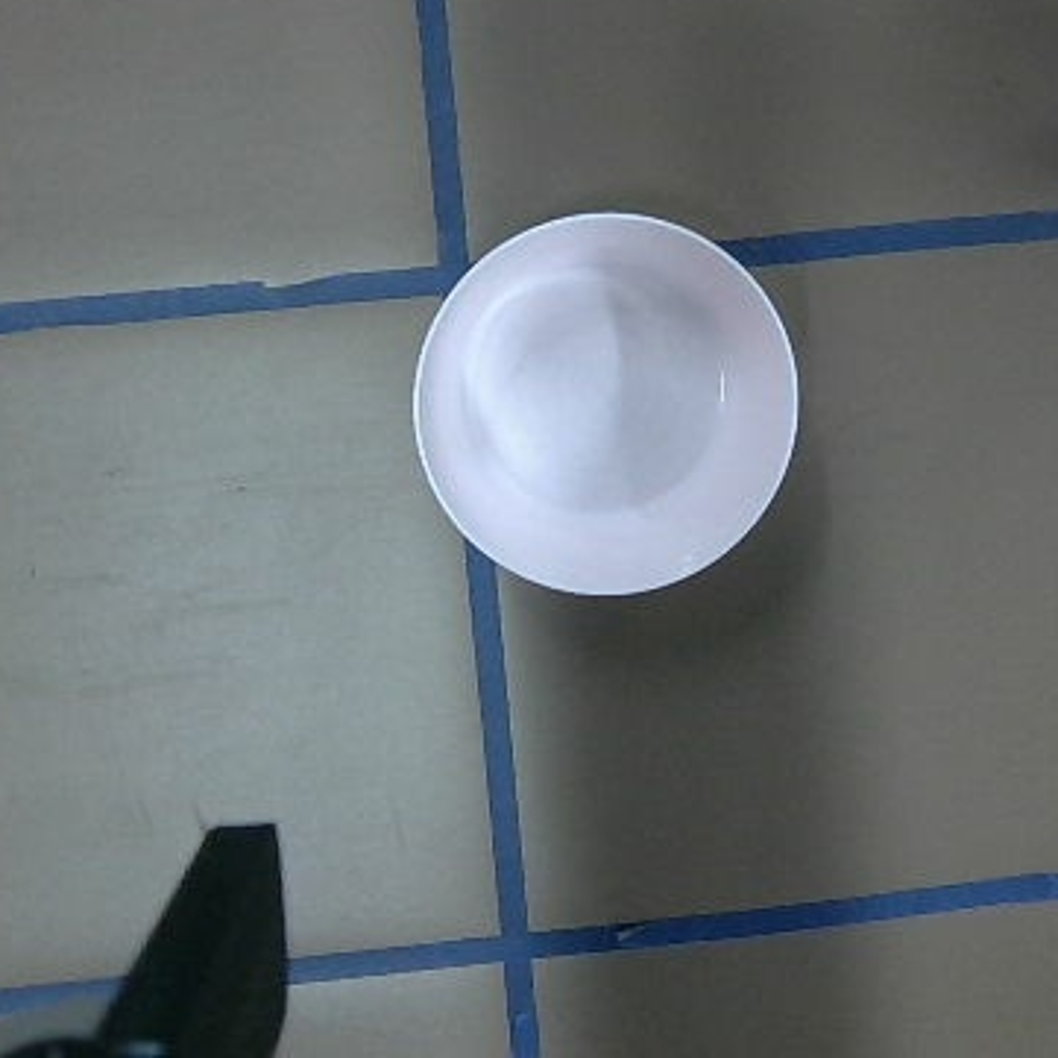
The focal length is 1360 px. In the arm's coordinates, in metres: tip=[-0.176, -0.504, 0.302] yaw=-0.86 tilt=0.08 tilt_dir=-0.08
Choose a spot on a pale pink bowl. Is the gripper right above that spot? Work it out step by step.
Pale pink bowl: at (611, 400)
Spot straight below the gripper: (576, 476)
Offset right in the image ≈ 0.013 m
Offset up in the image ≈ 0.026 m
Image right, in the arm's axes = (cos(yaw), sin(yaw)) = (cos(-0.86), sin(-0.86)) = (0.652, -0.758)
Image up, in the arm's axes = (-sin(yaw), cos(yaw)) = (0.758, 0.652)
Move = offset right × image right + offset up × image up = 0.013 × (0.652, -0.758) + 0.026 × (0.758, 0.652) = (0.028, 0.007) m
Target = tip + move = (-0.176, -0.504) + (0.028, 0.007) = (-0.148, -0.497) m
Distance to move = √(0.028² + 0.007²) = 0.029 m
Lined up (within 0.02 m)? 0.029 ≥ 0.02, so no
